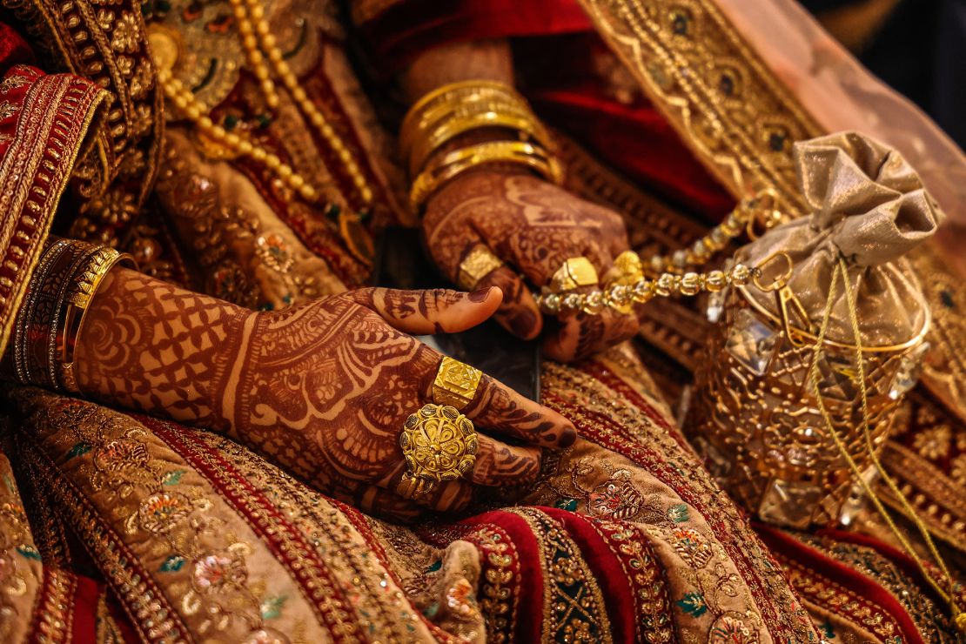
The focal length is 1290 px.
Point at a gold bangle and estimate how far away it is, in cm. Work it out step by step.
Position in the image: (57, 311)
Edge pixels: (34, 385), (82, 241)
Apparent span = √((82 − 34)² + (385 − 241)²) = 152 px
True span ≈ 6.0 cm
Depth = focal length × true span ÷ apparent span = 1290 × 6.0 ÷ 152 = 50.9 cm
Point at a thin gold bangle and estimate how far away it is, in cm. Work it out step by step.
Position in the image: (479, 158)
Edge pixels: (413, 182), (551, 155)
Apparent span = √((551 − 413)² + (182 − 155)²) = 141 px
True span ≈ 7.1 cm
Depth = focal length × true span ÷ apparent span = 1290 × 7.1 ÷ 141 = 65.0 cm
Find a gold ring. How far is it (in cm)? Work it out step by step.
Position in the image: (439, 443)
Edge pixels: (418, 412), (459, 476)
Apparent span = √((459 − 418)² + (476 − 412)²) = 76 px
True span ≈ 3.1 cm
Depth = focal length × true span ÷ apparent span = 1290 × 3.1 ÷ 76 = 52.6 cm
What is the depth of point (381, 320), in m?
0.534
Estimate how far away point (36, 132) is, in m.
0.501
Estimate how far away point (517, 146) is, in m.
0.655
